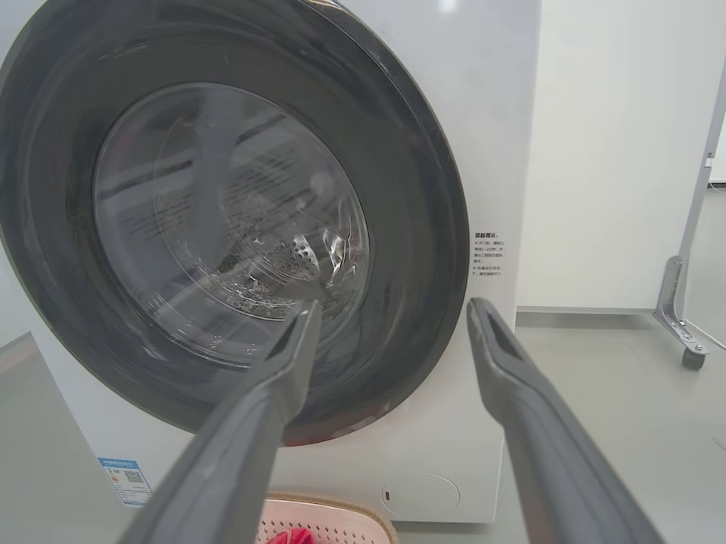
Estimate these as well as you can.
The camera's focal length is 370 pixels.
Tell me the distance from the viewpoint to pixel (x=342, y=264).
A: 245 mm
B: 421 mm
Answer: B
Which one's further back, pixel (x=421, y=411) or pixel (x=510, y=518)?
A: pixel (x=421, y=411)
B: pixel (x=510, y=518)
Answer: B
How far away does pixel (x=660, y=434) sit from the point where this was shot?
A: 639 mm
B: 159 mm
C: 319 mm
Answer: A
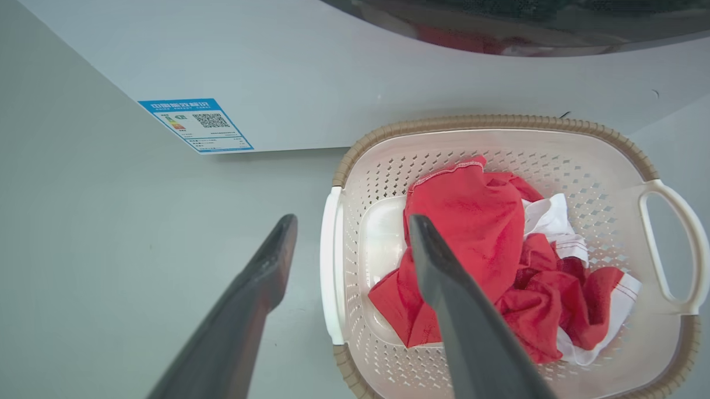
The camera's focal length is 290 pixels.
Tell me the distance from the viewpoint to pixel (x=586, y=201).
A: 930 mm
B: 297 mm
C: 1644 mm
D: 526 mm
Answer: B
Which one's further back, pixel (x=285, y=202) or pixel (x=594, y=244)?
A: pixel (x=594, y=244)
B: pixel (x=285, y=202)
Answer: B
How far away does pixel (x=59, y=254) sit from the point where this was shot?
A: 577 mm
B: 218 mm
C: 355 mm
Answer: C
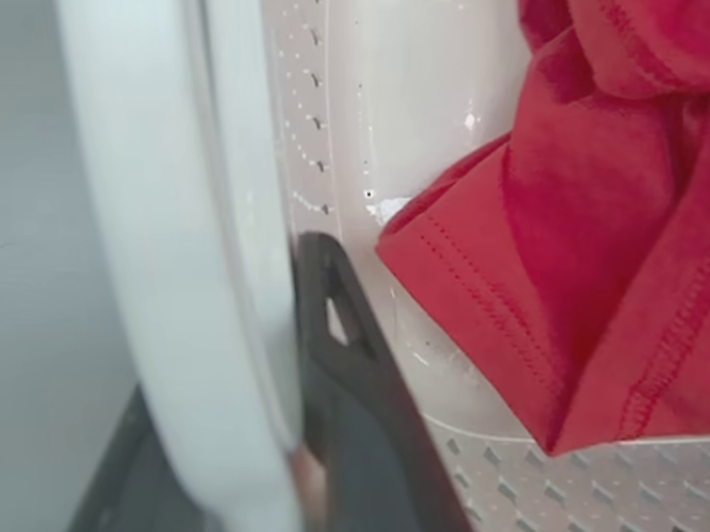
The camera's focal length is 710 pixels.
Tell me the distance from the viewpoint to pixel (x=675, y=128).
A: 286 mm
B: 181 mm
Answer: B
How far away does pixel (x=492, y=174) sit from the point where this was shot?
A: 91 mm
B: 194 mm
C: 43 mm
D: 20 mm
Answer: B
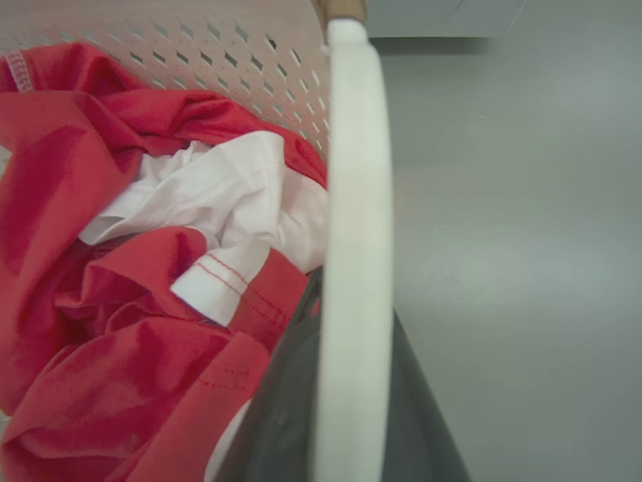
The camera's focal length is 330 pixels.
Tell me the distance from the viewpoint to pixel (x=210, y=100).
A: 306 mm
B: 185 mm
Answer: B
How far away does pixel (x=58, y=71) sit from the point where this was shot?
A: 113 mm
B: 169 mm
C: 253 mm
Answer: B
